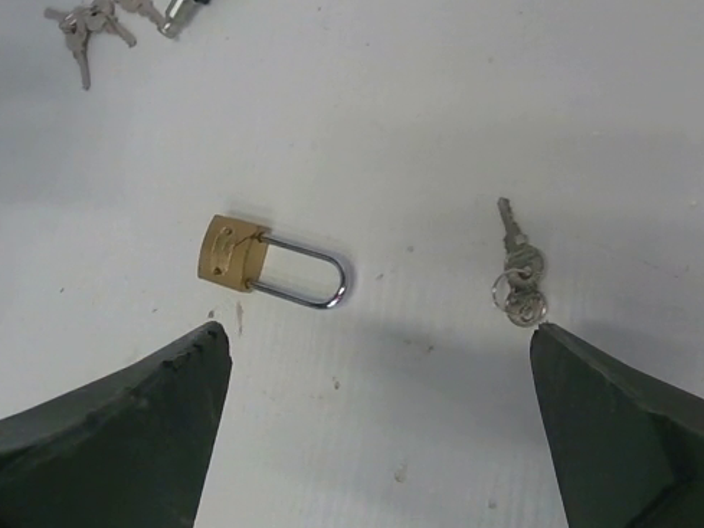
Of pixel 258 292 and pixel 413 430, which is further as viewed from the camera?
pixel 258 292

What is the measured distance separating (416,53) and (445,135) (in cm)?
3.9

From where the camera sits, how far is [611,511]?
0.096 metres

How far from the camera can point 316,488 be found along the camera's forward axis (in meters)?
0.226

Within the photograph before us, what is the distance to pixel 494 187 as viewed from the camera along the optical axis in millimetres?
208

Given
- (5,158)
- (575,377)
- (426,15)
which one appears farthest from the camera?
(5,158)

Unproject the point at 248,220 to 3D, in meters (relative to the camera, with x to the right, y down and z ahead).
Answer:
(-0.047, -0.020, 0.258)

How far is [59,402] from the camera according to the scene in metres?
0.094

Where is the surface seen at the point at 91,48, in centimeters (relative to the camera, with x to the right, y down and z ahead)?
(-14.7, -12.2, 32.5)

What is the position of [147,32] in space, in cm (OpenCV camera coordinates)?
(-10.9, -12.4, 30.6)

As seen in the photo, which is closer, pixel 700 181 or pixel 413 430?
pixel 700 181

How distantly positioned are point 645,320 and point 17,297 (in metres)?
0.322

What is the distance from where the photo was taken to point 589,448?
106mm

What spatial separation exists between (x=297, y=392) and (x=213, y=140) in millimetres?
127

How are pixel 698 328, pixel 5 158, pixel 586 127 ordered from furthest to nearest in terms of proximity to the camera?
1. pixel 5 158
2. pixel 586 127
3. pixel 698 328

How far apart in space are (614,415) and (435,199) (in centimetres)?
13.4

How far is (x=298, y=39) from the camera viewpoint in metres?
0.258

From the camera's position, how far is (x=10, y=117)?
1.151 ft

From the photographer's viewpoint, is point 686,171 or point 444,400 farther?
point 444,400

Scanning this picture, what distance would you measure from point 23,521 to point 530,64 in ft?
0.672

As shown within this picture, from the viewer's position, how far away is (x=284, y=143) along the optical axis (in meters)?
0.255

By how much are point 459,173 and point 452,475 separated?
11.3 centimetres

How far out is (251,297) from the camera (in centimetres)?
25.3
